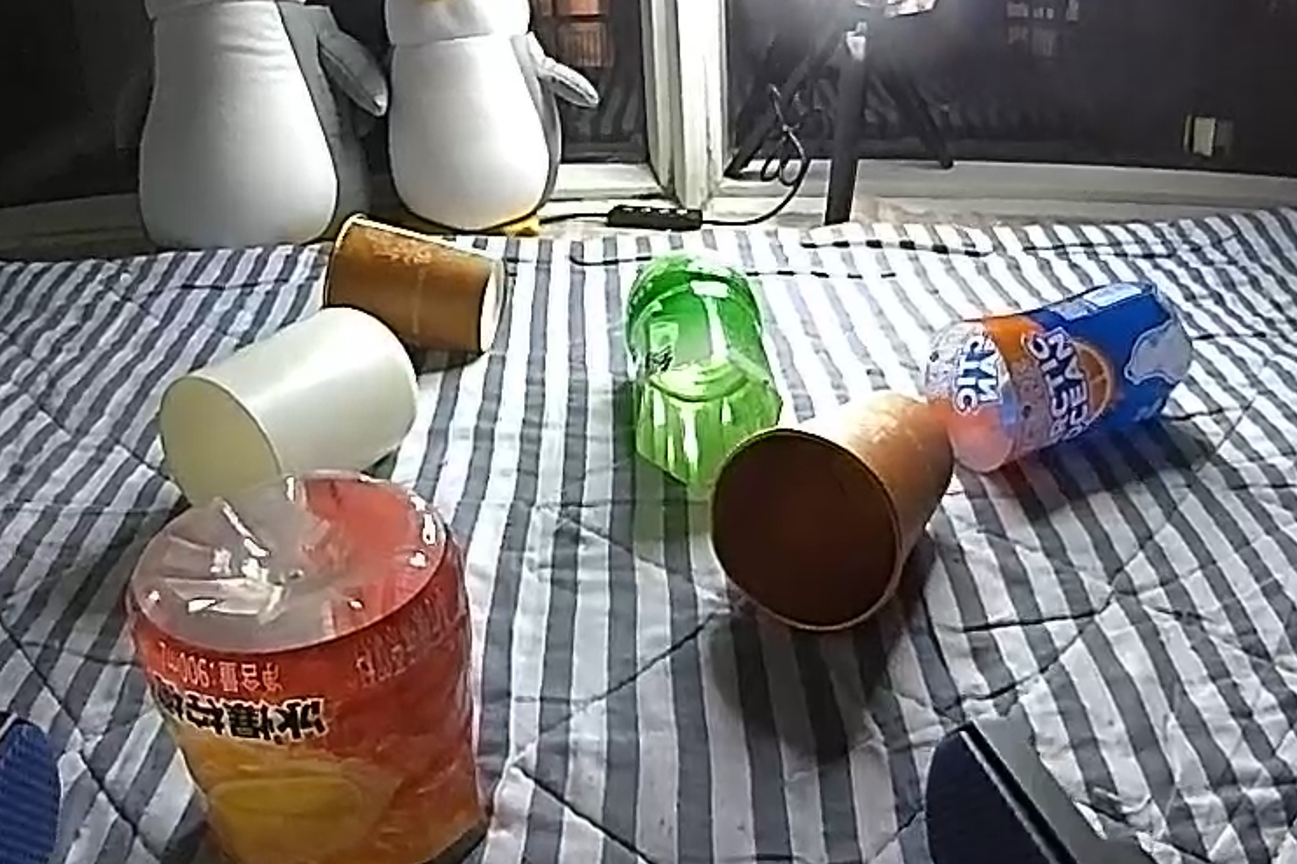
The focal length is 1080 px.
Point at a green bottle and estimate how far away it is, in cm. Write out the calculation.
Position in the image: (703, 368)
Edge pixels: (633, 378), (771, 367)
Size in the image = √((771 - 633)² + (378 - 367)²) = 138 px
True size ≈ 5.7 cm
Distance from the camera = focal length · true size / size in the image = 1080 · 5.7 / 138 = 44.6 cm
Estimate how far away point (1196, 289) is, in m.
0.578
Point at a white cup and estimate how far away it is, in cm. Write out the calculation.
Position in the image: (296, 406)
Edge pixels: (160, 436), (414, 372)
Size in the image = √((414 - 160)² + (436 - 372)²) = 262 px
True size ≈ 11.3 cm
Distance from the camera = focal length · true size / size in the image = 1080 · 11.3 / 262 = 46.6 cm
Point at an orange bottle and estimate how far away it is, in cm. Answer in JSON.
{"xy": [319, 691], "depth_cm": 23.1}
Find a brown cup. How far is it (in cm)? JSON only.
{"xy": [825, 502], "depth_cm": 36.7}
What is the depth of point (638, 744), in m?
0.319
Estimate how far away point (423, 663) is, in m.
0.245
